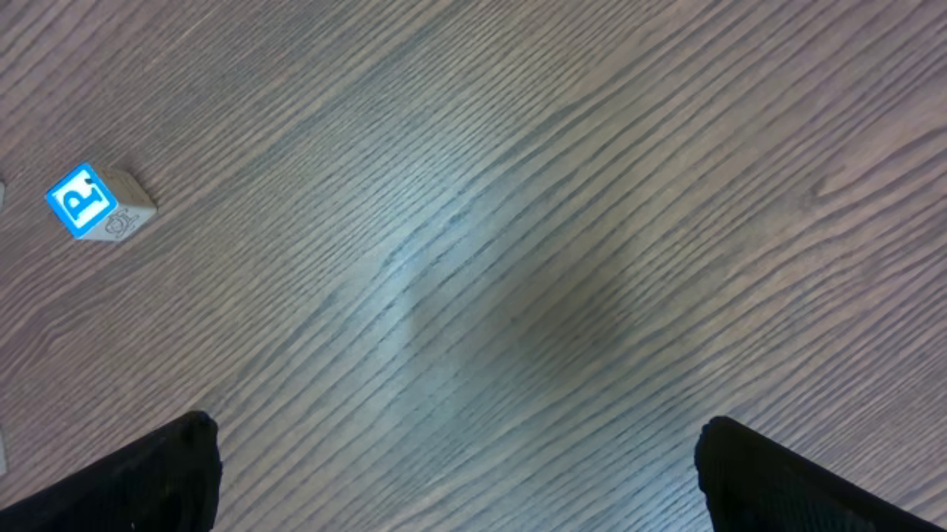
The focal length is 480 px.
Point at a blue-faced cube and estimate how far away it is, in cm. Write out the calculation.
Position in the image: (99, 204)
Edge pixels: (70, 229), (131, 178)
Size in pixels = sqrt((131 - 70)^2 + (229 - 178)^2) = 80 px
Physical size ≈ 4.1 cm
Distance = focal length * physical size / size in pixels = 480 * 4.1 / 80 = 24.6 cm
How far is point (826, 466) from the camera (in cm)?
26.1
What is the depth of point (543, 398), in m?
0.27
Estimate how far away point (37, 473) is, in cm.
28.6
